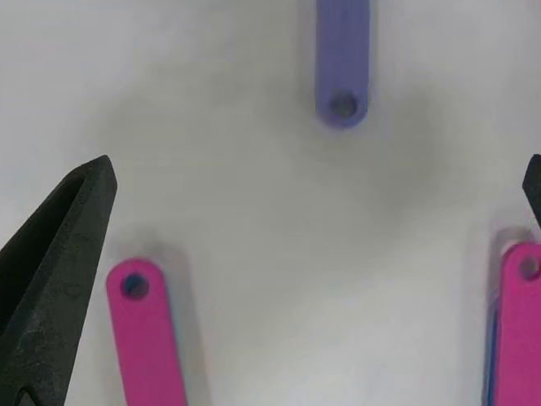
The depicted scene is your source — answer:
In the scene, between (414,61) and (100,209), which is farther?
(414,61)

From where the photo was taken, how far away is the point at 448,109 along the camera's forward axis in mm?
193

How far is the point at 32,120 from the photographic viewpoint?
18.6 cm

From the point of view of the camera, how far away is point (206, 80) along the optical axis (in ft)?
0.61

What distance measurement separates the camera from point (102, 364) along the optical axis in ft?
0.64

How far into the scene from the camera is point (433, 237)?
0.646 ft

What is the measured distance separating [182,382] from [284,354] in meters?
0.04

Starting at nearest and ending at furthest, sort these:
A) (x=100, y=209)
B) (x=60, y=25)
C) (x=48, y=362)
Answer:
(x=48, y=362)
(x=100, y=209)
(x=60, y=25)

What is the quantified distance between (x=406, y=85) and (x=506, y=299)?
8.6 centimetres

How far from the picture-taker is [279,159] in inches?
7.52

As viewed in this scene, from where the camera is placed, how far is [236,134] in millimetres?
190

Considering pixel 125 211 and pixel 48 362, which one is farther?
pixel 125 211

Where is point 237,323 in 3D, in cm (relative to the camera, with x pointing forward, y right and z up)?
(19.6, -1.2, -4.5)

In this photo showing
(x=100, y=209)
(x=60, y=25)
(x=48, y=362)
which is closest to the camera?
(x=48, y=362)

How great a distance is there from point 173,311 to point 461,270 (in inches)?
4.31

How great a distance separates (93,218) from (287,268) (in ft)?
0.32

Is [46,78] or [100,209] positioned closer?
[100,209]

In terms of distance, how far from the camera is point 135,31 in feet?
0.61

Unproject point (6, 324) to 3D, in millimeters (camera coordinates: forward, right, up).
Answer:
(80, -40, -18)

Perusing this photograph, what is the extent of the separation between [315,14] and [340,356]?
0.13 m

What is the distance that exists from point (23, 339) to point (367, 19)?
15.1 cm

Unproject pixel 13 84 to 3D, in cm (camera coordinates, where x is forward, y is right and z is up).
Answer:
(18.5, -9.0, 4.2)

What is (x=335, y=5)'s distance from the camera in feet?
0.59
